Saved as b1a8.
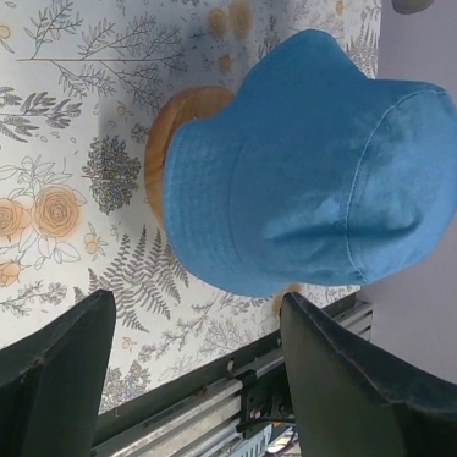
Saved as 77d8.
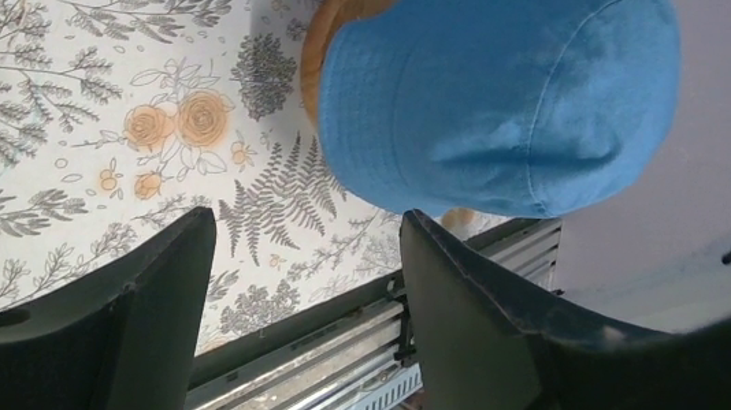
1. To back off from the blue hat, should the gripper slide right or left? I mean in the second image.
left
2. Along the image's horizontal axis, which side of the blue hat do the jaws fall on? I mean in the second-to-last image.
left
